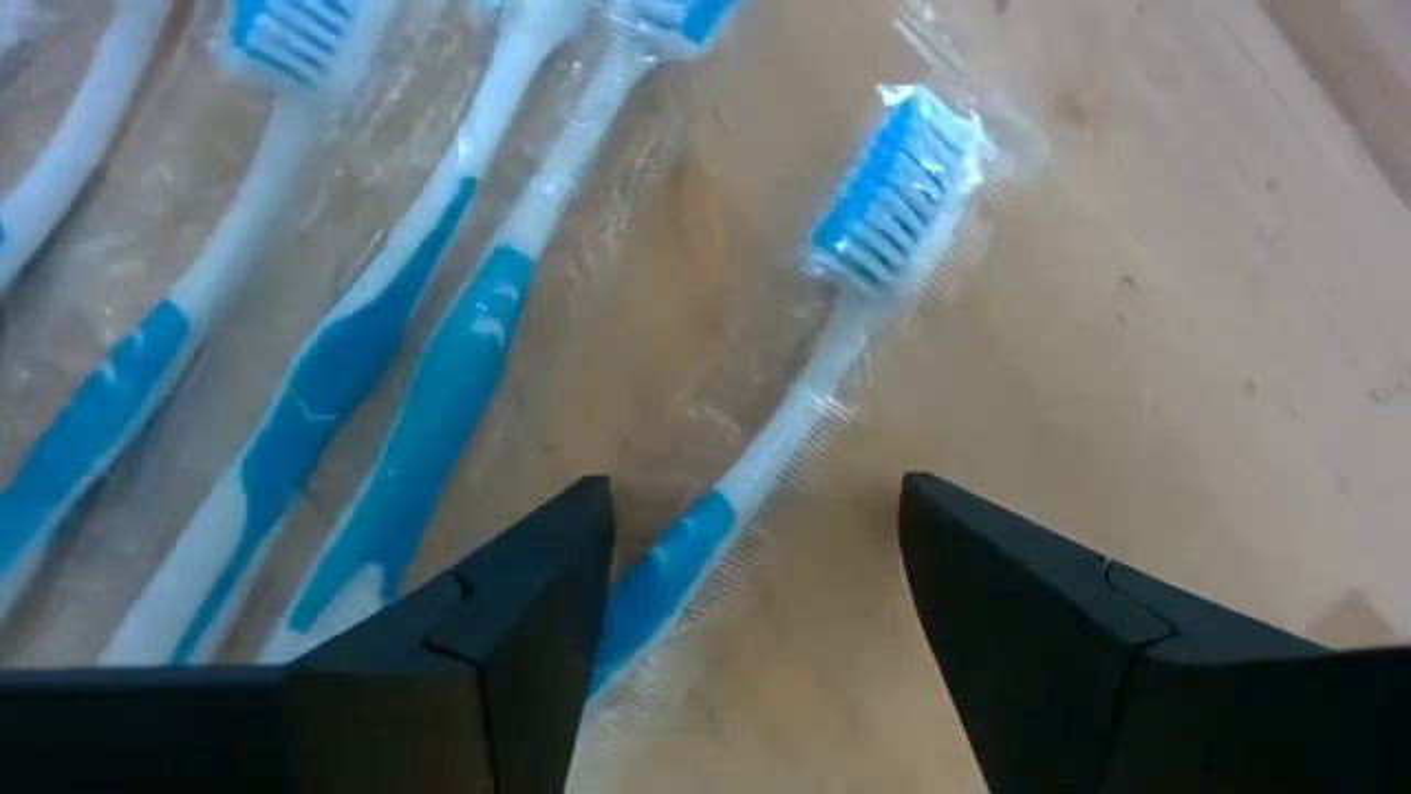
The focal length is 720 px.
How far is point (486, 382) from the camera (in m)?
0.10
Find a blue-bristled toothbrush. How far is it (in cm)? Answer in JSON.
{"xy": [878, 243], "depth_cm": 9.8}
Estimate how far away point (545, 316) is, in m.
0.10
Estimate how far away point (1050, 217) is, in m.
0.11
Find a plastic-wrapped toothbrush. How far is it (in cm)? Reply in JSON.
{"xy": [36, 201], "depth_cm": 9.6}
